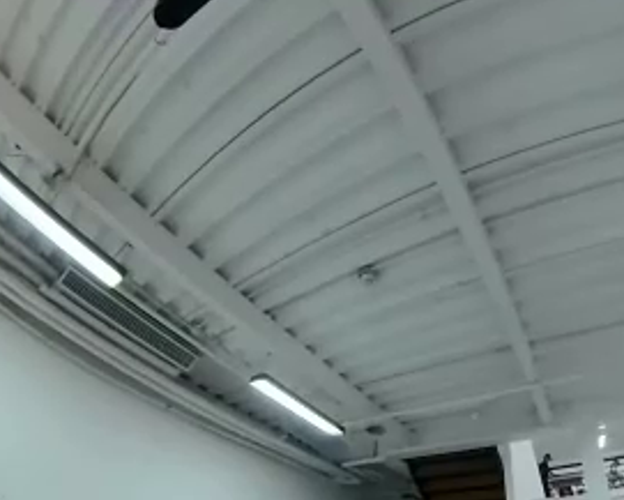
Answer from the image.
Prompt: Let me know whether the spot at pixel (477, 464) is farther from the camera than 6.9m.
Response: no

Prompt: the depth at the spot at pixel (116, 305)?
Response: 2.73m

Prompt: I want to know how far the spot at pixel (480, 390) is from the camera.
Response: 2.82m

